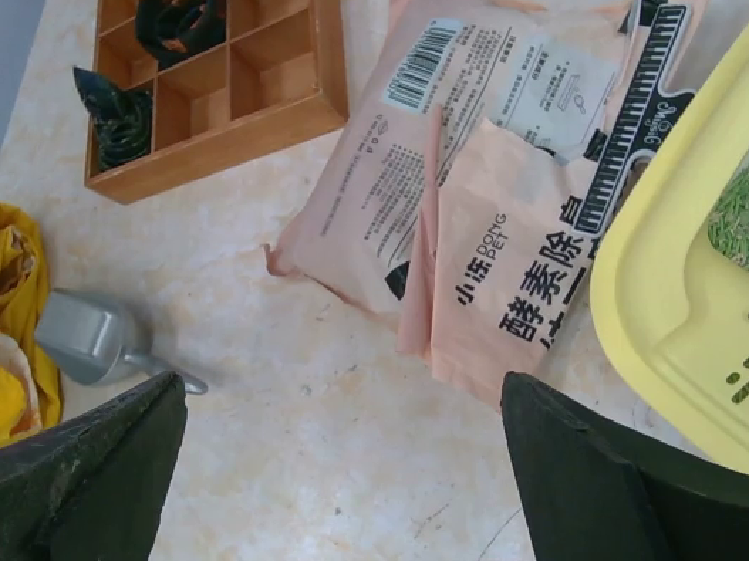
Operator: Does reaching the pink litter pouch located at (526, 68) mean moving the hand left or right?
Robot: right
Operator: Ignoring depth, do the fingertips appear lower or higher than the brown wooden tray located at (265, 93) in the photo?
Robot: lower
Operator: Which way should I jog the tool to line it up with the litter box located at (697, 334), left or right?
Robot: right
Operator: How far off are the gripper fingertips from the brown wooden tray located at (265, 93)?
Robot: 43 cm
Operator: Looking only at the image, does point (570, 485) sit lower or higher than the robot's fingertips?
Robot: lower
